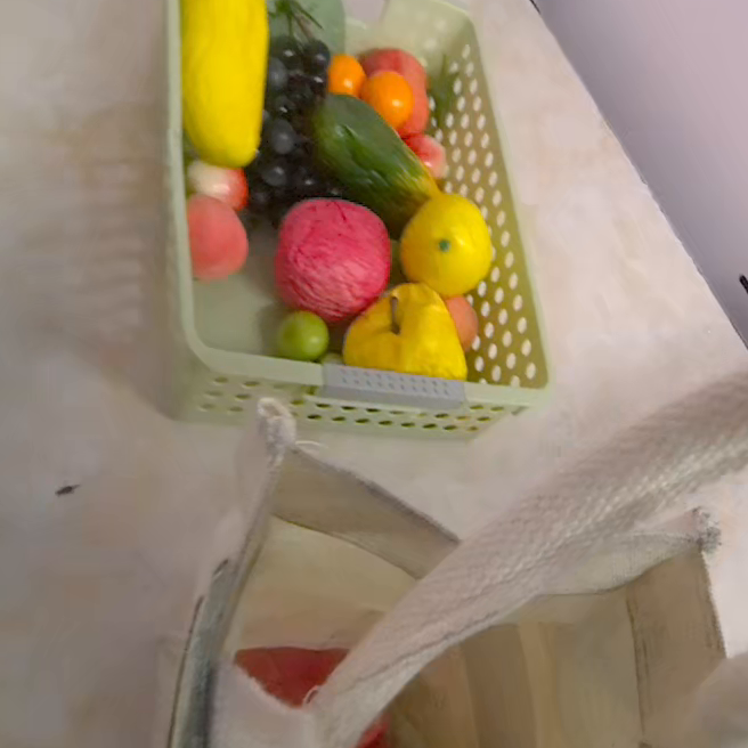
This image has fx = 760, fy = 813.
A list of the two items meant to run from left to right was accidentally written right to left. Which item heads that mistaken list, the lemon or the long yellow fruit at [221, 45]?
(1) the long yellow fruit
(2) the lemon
2
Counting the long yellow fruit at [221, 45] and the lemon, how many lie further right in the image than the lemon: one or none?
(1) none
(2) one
1
